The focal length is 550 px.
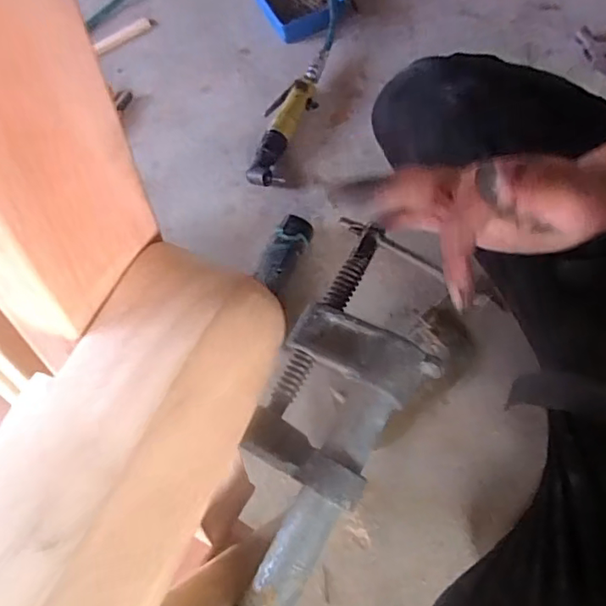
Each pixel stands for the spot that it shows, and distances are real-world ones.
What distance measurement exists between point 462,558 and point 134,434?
65.0cm

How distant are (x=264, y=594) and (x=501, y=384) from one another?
51.4 centimetres

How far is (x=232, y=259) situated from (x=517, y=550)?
23.08 inches

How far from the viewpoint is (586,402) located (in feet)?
1.354

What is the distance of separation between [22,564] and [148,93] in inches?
39.43

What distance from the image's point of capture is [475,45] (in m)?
0.969

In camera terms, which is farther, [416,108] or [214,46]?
[214,46]

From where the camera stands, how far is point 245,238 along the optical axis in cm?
86.1

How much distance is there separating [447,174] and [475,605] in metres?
0.285

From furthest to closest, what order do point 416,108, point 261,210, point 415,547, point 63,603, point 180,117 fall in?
point 180,117
point 261,210
point 415,547
point 416,108
point 63,603

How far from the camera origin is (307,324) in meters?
0.329

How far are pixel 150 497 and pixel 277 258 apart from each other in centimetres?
65.7

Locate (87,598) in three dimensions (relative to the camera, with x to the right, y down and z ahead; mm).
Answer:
(-46, 63, 120)

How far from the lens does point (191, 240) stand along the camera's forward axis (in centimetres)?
87.2

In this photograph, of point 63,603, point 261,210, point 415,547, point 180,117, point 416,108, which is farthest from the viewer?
point 180,117

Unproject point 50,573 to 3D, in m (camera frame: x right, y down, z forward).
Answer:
(-0.053, 0.058, 0.120)

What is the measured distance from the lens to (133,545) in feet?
0.407

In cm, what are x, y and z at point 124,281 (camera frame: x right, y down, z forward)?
(-4.5, -0.5, 14.4)

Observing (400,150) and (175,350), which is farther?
(400,150)

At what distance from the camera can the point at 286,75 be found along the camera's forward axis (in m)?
0.949

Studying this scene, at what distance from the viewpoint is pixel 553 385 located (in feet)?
1.449

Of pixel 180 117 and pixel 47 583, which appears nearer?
pixel 47 583

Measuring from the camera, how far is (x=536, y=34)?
945 mm
